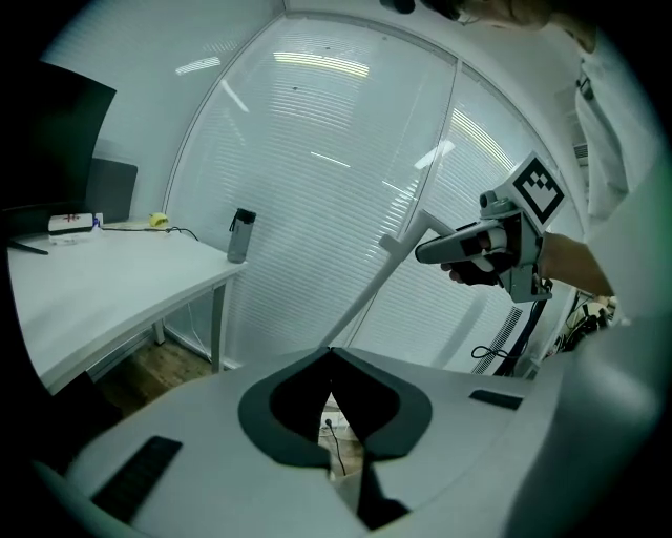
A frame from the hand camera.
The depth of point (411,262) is 682 mm.
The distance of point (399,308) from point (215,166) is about 1117 mm.
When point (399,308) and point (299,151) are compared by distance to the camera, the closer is point (299,151).
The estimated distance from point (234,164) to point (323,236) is 535 mm.
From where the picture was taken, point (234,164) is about 569 mm away.
